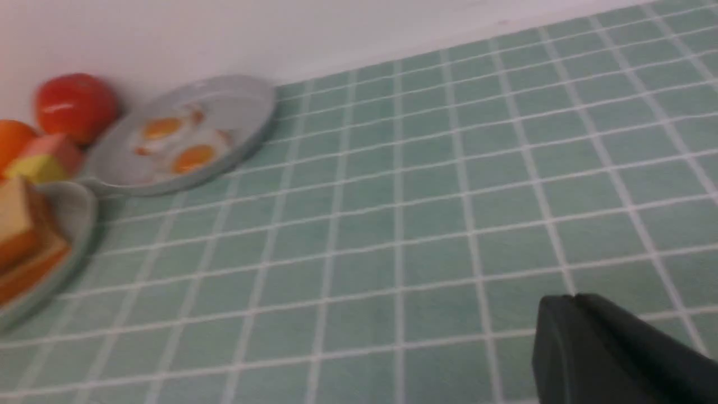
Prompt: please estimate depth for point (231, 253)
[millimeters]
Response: 379 millimeters

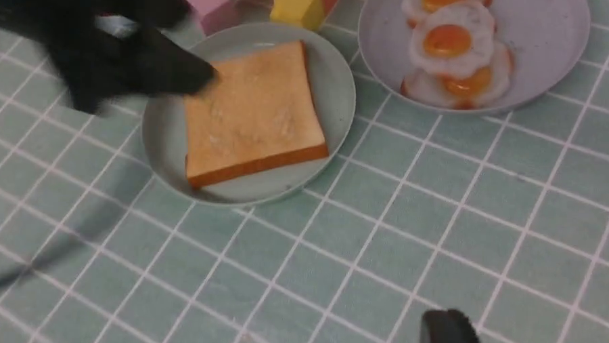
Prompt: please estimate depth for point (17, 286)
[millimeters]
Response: 504 millimeters

